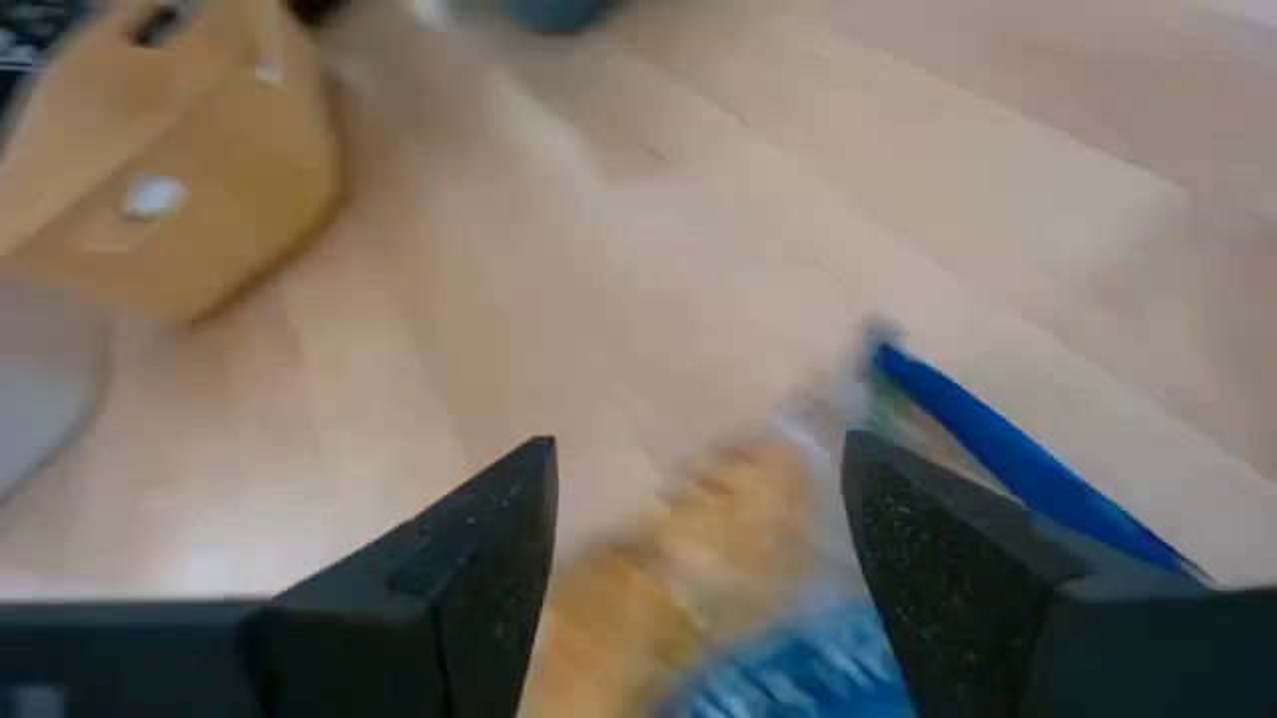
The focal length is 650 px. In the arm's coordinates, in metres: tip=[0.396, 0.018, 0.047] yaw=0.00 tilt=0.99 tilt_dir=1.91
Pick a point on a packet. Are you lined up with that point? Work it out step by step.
Packet: pixel (801, 559)
Where the gripper would land if lowered vertically: (787, 546)
Offset right in the image ~ 0.003 m
Offset up in the image ~ -0.003 m
Image right, in the arm's axes = (cos(yaw), sin(yaw)) = (cos(0.00), sin(0.00)) = (1.000, 0.000)
Image up, in the arm's axes = (-sin(yaw), cos(yaw)) = (0.000, 1.000)
Move = offset right * image right + offset up * image up = 0.003 * (1.000, 0.000) + (-0.003) * (0.000, 1.000) = (0.003, -0.003) m
Target = tip + move = (0.396, 0.018) + (0.003, -0.003) = (0.399, 0.015) m
Length of the move = sqrt(0.003**2 + (-0.003)**2) = 0.004 m
Lined up (within 0.02 m)? 0.004 < 0.02, so yes
